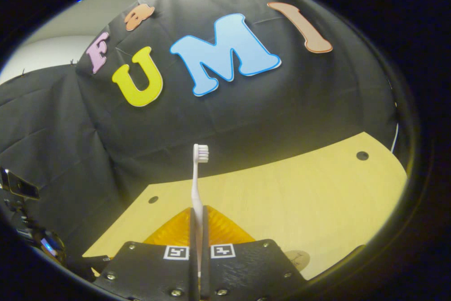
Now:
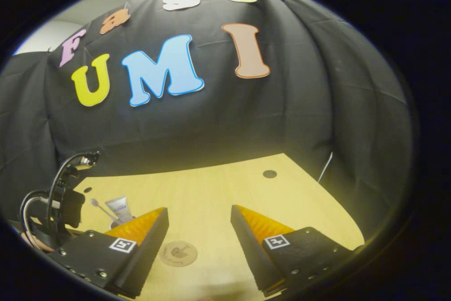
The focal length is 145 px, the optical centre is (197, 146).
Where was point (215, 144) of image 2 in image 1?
[302, 129]
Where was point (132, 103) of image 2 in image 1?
[197, 92]
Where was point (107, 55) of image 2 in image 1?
[148, 48]
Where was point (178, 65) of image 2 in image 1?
[243, 43]
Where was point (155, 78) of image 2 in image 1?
[219, 60]
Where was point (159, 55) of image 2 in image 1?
[215, 36]
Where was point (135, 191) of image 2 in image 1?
[220, 195]
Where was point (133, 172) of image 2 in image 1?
[207, 172]
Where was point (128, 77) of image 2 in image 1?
[184, 65]
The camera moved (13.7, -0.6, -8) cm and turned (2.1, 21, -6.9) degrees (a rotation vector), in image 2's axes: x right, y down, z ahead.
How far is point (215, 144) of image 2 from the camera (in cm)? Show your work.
Match in image 1: (302, 129)
Lens distortion: too large to triangulate
Estimated depth ≈ 61.9 cm
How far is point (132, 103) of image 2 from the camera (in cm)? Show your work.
Match in image 1: (197, 92)
Lens distortion: too large to triangulate
Estimated depth ≈ 60.8 cm
